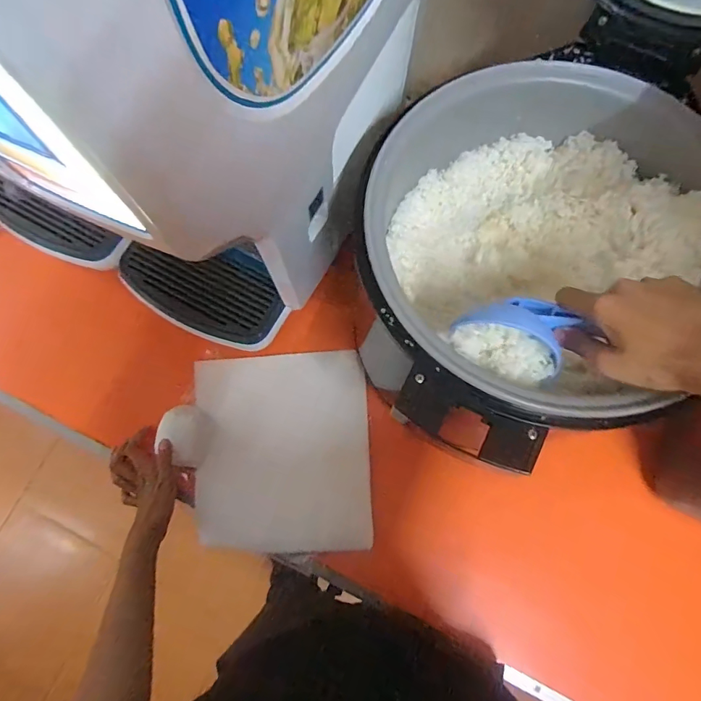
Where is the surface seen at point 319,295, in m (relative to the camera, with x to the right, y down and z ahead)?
(-0.051, -0.092, 0.725)

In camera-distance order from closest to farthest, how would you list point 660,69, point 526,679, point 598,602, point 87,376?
point 660,69 → point 526,679 → point 598,602 → point 87,376

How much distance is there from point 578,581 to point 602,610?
0.165ft

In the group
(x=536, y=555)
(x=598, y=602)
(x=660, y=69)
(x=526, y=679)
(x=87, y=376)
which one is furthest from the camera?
(x=87, y=376)

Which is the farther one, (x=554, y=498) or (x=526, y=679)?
(x=554, y=498)

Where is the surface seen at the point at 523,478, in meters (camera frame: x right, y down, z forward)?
(0.333, 0.246, 0.841)

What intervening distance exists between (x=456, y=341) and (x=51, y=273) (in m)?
0.98

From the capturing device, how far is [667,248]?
419 millimetres

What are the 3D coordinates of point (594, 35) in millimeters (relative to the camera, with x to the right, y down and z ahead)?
(244, -315, 438)

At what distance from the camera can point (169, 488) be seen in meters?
0.60

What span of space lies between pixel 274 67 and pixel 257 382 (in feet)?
1.49

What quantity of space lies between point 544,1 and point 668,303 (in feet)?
1.85

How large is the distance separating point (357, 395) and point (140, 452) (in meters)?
0.32

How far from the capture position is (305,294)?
658 millimetres

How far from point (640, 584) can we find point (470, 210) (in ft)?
2.01

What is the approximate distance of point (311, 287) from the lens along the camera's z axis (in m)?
0.67

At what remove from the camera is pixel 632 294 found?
32.8 centimetres

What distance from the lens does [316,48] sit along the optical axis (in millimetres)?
324

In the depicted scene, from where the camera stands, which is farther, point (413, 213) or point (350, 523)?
point (350, 523)

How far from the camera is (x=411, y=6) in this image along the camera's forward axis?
46.1 cm

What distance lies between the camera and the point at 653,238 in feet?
1.40

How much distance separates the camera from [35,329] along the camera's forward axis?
3.398ft
